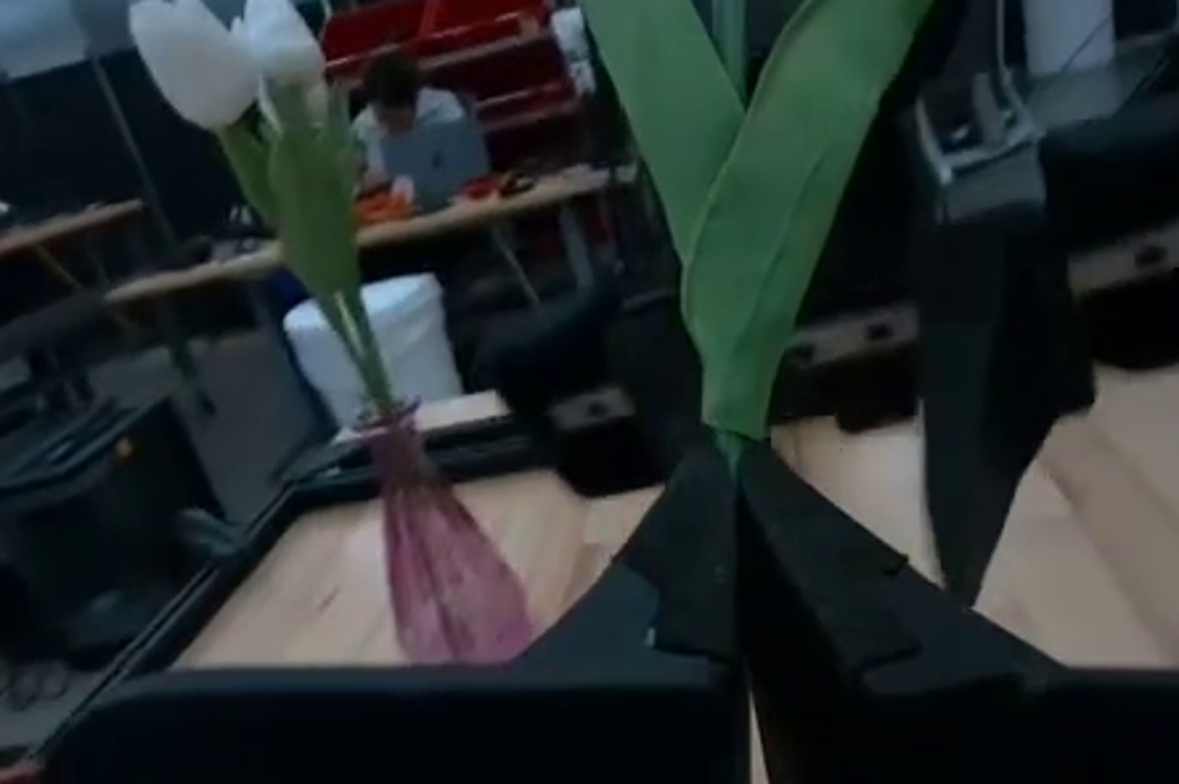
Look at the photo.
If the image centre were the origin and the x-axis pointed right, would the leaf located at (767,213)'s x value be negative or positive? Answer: positive
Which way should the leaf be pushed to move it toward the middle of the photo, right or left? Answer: left
